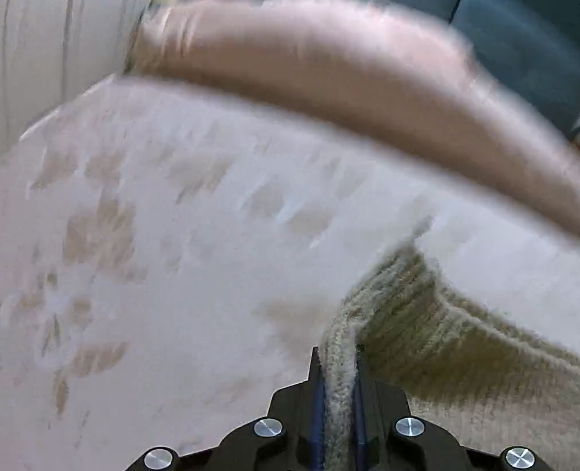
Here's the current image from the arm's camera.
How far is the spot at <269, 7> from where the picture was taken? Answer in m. 0.665 metres
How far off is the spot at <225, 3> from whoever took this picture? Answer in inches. 26.3 inches
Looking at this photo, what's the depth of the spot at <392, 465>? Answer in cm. 6.2 centimetres
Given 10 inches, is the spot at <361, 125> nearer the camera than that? nope
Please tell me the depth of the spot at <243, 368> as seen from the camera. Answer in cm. 28.0 centimetres
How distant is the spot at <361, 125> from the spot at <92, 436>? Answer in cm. 70.4 centimetres
